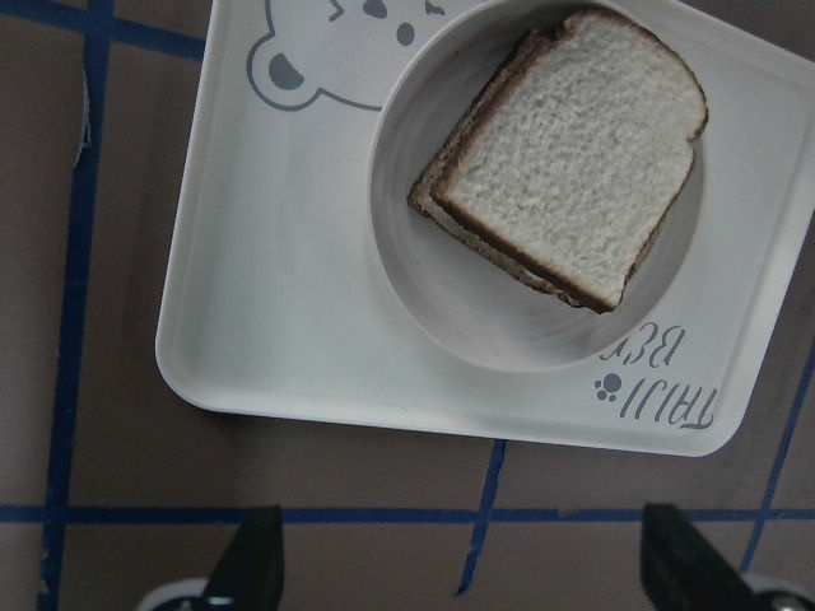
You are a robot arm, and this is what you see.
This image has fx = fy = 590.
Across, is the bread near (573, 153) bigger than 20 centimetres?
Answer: No.
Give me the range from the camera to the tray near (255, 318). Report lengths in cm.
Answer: 30.6
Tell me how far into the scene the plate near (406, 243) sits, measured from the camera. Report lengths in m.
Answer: 0.311
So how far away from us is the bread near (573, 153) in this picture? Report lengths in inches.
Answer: 11.1
